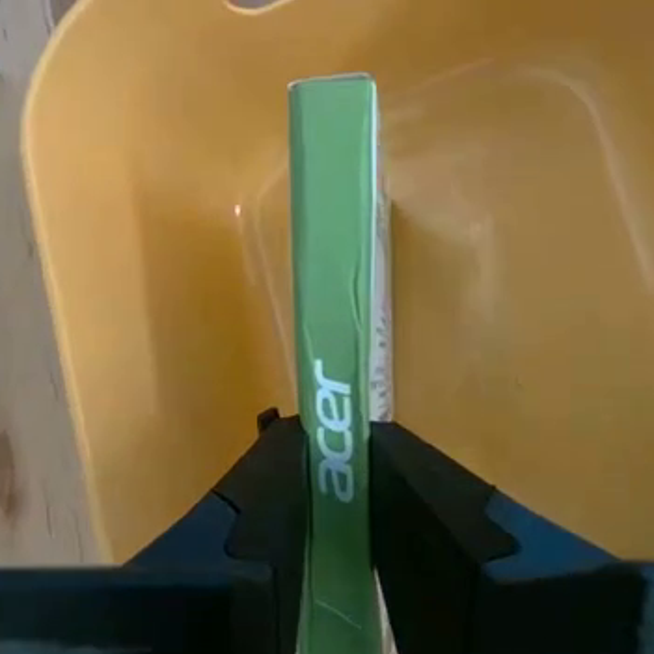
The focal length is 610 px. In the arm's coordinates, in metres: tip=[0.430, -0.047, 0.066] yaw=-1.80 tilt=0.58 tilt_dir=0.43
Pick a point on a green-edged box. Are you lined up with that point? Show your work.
Green-edged box: pixel (332, 276)
Where the gripper would land: (342, 437)
Gap right in the picture ≈ 0.005 m
Gap up in the picture ≈ 0.026 m
Picture right, in the arm's axes = (cos(yaw), sin(yaw)) = (cos(-1.80), sin(-1.80)) = (-0.227, -0.974)
Picture up, in the arm's axes = (-sin(yaw), cos(yaw)) = (0.974, -0.227)
Move = gap right × picture right + gap up × picture up = 0.005 × (-0.227, -0.974) + 0.026 × (0.974, -0.227) = (0.024, -0.011) m
Goal = tip + move = (0.430, -0.047) + (0.024, -0.011) = (0.454, -0.058) m
Distance to move = √(0.024² + (-0.011)²) = 0.026 m
Lined up (within 0.02 m)? 0.026 ≥ 0.02, so no
